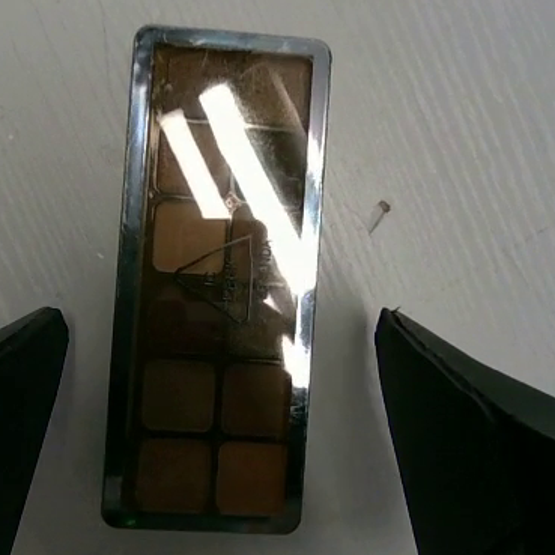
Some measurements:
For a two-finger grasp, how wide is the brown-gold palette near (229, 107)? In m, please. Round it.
Around 0.05 m, I'd say.
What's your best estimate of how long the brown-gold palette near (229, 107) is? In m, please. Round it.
It's about 0.13 m long.
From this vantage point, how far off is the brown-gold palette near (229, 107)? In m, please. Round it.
Close to 0.16 m.
